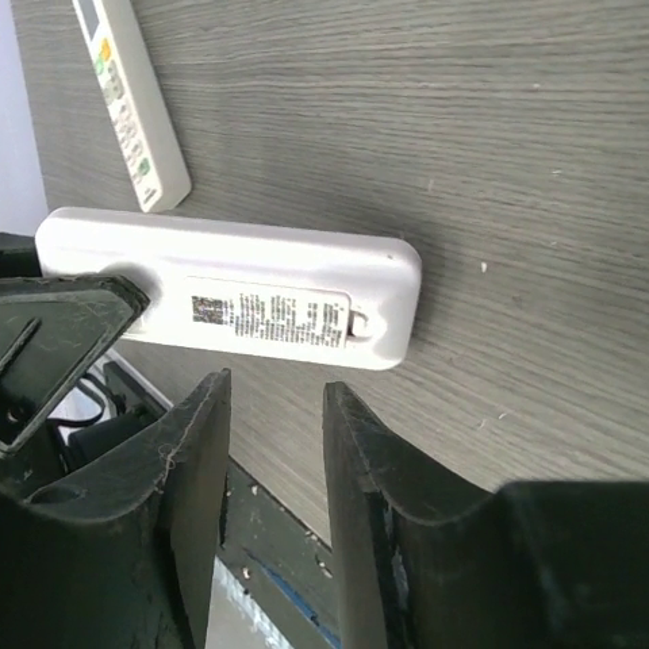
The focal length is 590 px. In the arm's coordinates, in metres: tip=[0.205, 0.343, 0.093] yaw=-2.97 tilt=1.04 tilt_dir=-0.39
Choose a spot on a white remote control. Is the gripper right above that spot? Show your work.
White remote control: at (125, 73)
Where the gripper would land: (478, 324)
Gap right in the image ≈ -0.222 m
Gap up in the image ≈ 0.076 m
Image right, in the arm's axes = (cos(yaw), sin(yaw)) = (cos(-2.97), sin(-2.97)) = (-0.985, -0.171)
Image up, in the arm's axes = (-sin(yaw), cos(yaw)) = (0.171, -0.985)
Move = gap right × image right + gap up × image up = -0.222 × (-0.985, -0.171) + 0.076 × (0.171, -0.985) = (0.232, -0.037) m
Target = tip + move = (0.205, 0.343) + (0.232, -0.037) = (0.437, 0.306) m
Length of the move = √(0.232² + (-0.037)²) = 0.235 m
Lined up (within 0.02 m)? 0.235 ≥ 0.02, so no
